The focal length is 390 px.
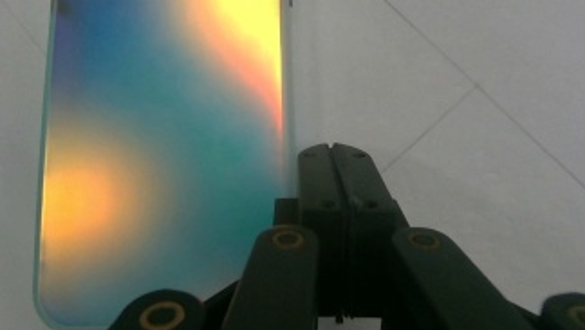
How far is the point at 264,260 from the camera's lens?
0.065m

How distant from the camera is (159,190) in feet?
0.319

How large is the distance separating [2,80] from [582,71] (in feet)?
0.598

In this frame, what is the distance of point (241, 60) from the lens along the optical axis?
0.118 metres

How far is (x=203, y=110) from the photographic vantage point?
0.323 feet

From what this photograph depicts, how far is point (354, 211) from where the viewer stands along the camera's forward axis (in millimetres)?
74

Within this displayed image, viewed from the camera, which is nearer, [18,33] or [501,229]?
[501,229]

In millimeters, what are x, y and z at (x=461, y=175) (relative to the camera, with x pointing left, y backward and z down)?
(-48, -112, 3)

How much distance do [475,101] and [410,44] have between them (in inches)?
1.02

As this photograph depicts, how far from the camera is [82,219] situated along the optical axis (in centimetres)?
11.7

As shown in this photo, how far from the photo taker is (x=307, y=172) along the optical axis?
8.7 centimetres

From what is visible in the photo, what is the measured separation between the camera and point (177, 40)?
0.393 feet

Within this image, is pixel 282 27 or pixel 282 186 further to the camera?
pixel 282 27

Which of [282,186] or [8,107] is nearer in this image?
[282,186]

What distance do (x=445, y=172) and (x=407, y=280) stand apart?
0.189 feet

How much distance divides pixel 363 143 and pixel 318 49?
0.032m

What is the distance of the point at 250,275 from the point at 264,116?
0.062 meters

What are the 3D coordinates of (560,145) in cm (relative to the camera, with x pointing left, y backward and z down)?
(-7.6, -11.0, -0.6)

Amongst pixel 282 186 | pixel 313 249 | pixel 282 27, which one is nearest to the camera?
pixel 313 249

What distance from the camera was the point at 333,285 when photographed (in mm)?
76

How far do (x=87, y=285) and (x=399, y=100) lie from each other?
0.107m

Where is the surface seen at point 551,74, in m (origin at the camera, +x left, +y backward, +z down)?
(-0.076, -0.113, -0.026)

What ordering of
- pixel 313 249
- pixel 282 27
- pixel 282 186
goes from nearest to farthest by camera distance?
pixel 313 249, pixel 282 186, pixel 282 27
